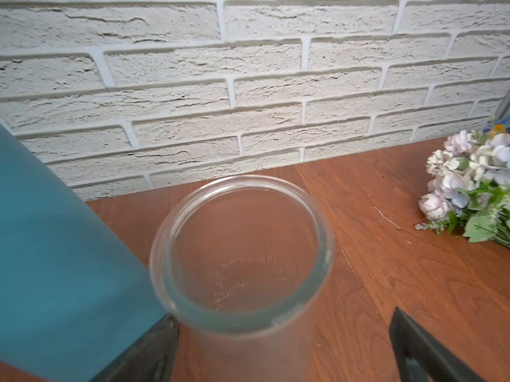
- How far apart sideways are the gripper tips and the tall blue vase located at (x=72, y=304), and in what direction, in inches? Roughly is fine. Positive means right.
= -6
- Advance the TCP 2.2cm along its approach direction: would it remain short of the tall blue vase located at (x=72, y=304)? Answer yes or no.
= Yes.
